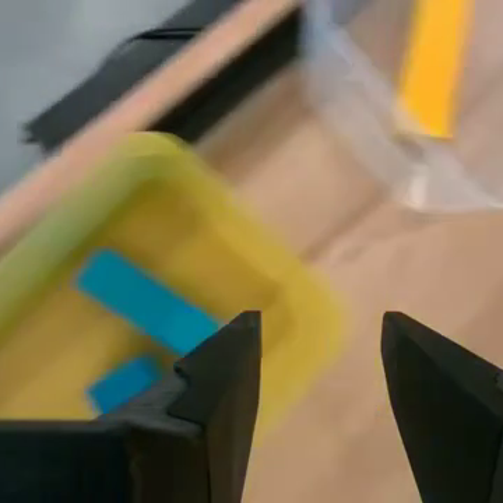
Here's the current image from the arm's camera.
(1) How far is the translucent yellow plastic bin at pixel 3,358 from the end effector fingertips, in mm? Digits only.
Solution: 204
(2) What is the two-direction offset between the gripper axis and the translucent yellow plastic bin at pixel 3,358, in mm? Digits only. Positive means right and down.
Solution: -159, 75
